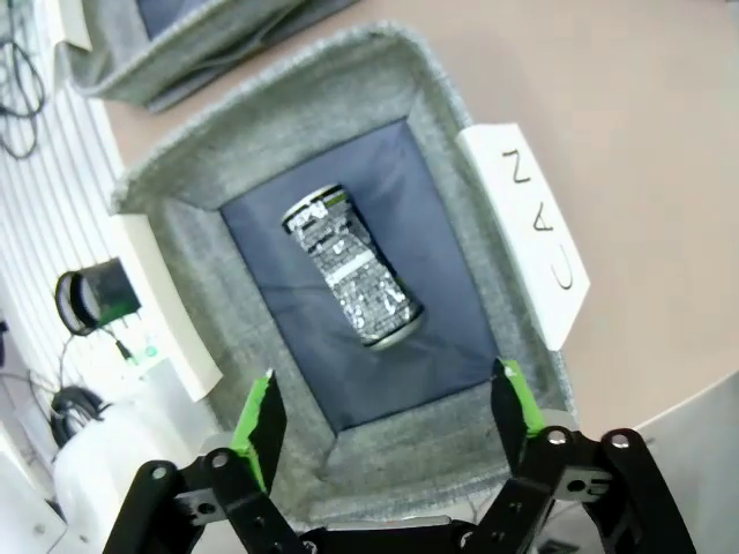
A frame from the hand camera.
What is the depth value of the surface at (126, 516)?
Maybe 75 millimetres.
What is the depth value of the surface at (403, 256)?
Maybe 314 millimetres.
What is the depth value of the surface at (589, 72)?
Maybe 270 millimetres.
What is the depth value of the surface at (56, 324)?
Maybe 541 millimetres.
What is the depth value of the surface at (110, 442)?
Maybe 322 millimetres.
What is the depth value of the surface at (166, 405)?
Maybe 399 millimetres.
